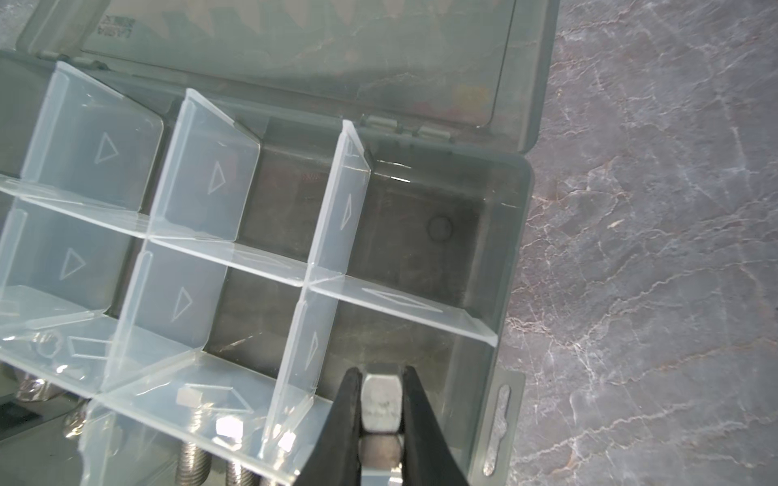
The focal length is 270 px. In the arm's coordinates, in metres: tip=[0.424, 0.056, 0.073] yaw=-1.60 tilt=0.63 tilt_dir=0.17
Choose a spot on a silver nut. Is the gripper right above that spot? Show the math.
Silver nut: at (390, 399)
Spot straight below the gripper: (379, 387)
Gap right in the image: about 0.006 m
Gap up in the image: about 0.005 m (as if seen from straight overhead; perspective puts the point's pixel below the landing spot)
Image right, in the arm's axes = (cos(yaw), sin(yaw)) = (cos(-1.60), sin(-1.60)) = (-0.029, -1.000)
Image up, in the arm's axes = (-sin(yaw), cos(yaw)) = (1.000, -0.029)
Move = gap right * image right + gap up * image up = 0.006 * (-0.029, -1.000) + 0.005 * (1.000, -0.029) = (0.005, -0.006) m
Goal = tip + move = (0.424, 0.056) + (0.005, -0.006) = (0.429, 0.050) m
Length of the move = sqrt(0.005^2 + (-0.006)^2) = 0.008 m
Lined up (within 0.02 m)? 0.008 < 0.02, so yes
